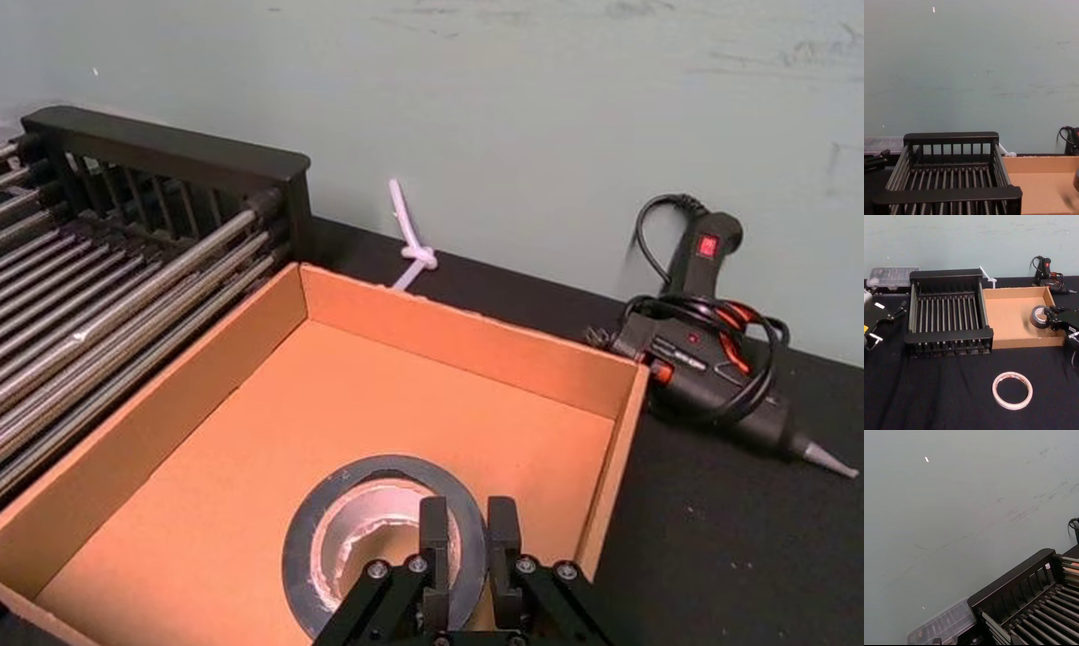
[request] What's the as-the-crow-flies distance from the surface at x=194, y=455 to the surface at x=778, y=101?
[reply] 33.1 cm
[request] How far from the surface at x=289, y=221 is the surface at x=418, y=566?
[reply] 22.8 cm
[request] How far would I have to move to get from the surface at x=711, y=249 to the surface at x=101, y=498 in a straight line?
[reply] 31.2 cm
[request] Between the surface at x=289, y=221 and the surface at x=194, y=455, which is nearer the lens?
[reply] the surface at x=194, y=455
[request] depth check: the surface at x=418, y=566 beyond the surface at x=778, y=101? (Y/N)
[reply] N
